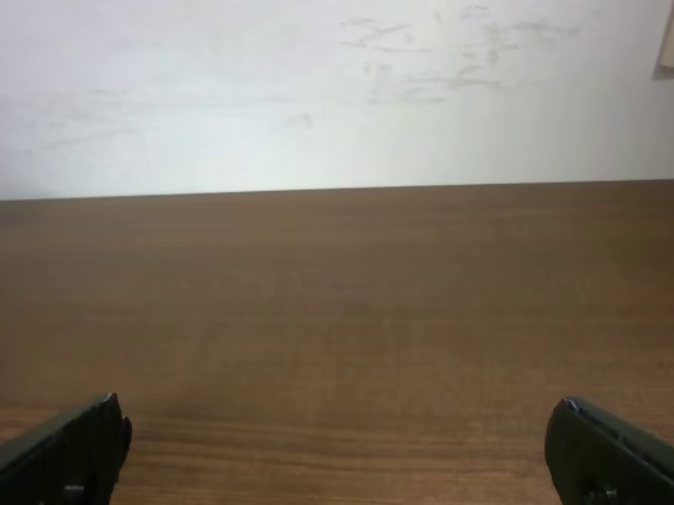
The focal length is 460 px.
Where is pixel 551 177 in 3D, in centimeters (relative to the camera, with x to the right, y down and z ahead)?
(28.5, -10.0, 60.3)

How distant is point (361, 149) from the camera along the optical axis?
1.967 feet

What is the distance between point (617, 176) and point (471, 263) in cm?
30.1

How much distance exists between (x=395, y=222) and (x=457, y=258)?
3.94 inches

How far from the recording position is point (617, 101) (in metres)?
0.549

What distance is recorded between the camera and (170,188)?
645 mm

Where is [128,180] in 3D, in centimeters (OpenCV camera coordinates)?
(-29.6, -10.3, 64.3)

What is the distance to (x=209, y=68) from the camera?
0.558m

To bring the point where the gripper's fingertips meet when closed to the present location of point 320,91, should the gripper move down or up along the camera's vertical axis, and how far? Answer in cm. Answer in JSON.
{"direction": "up", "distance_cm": 23.5}

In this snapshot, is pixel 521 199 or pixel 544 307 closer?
pixel 544 307

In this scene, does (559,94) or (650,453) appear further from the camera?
(559,94)

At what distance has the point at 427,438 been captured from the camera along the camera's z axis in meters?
0.284

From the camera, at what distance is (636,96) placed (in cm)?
54.5

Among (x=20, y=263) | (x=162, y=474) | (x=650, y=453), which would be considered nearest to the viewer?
(x=650, y=453)

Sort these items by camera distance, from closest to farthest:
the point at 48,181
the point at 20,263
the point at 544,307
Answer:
1. the point at 544,307
2. the point at 20,263
3. the point at 48,181

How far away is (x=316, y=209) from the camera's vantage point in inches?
22.69

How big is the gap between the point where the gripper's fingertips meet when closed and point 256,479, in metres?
0.205

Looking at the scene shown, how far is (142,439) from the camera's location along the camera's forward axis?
0.296m

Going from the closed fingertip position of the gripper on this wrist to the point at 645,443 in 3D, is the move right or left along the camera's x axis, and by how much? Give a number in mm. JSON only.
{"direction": "right", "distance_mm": 48}

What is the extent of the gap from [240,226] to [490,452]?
37.6 cm

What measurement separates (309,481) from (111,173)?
54.1cm

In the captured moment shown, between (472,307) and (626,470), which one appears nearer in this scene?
(626,470)

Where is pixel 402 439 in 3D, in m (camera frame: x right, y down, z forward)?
(0.041, 0.117, 0.284)

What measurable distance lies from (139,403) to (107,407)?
26.4 centimetres

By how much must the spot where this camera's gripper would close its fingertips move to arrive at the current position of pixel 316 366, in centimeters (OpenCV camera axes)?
(-1.5, 5.1, 24.7)

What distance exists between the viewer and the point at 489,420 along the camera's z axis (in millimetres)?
292

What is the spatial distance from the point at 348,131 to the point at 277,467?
0.429 meters
